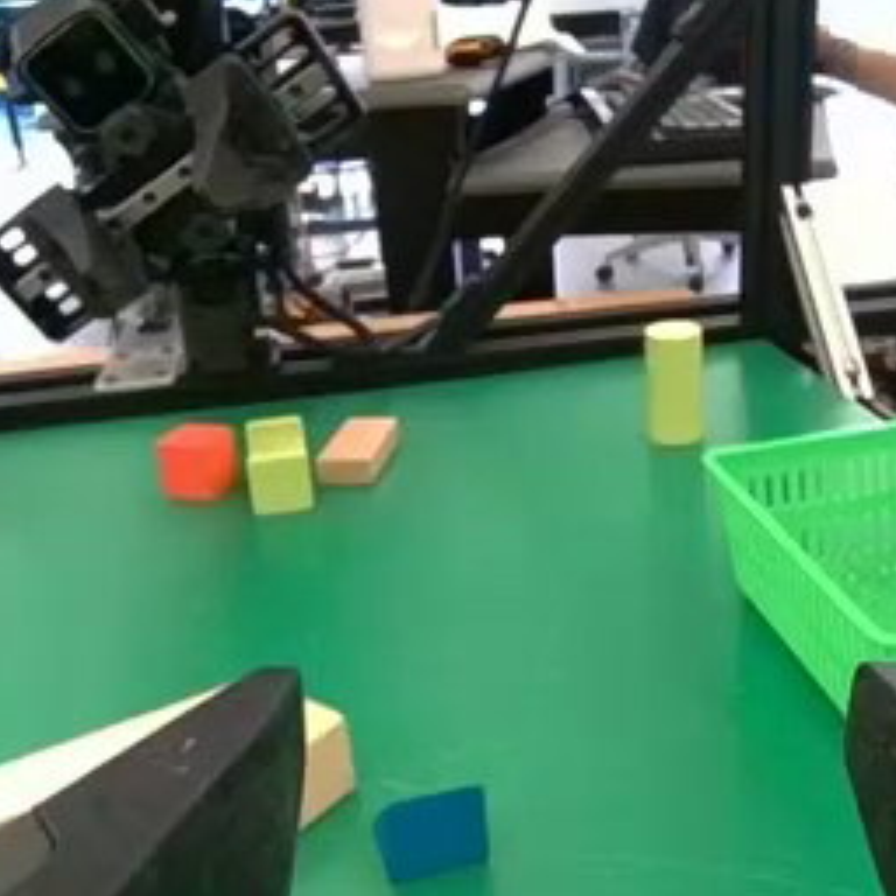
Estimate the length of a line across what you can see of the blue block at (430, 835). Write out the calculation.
Actual size ≈ 3.1 cm
Opposite edges: (378, 847), (484, 823)
Size in the image = √((484 − 378)² + (847 − 823)²) = 109 px
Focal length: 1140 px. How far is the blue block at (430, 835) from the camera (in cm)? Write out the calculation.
Depth = focal length × actual size ÷ size in the image = 1140 × 3.1 ÷ 109 = 32.4 cm
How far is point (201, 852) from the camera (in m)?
0.077
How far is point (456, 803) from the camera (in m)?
0.322
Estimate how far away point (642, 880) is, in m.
0.320
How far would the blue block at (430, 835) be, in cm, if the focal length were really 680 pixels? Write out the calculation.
Depth = focal length × actual size ÷ size in the image = 680 × 3.1 ÷ 109 = 19.3 cm
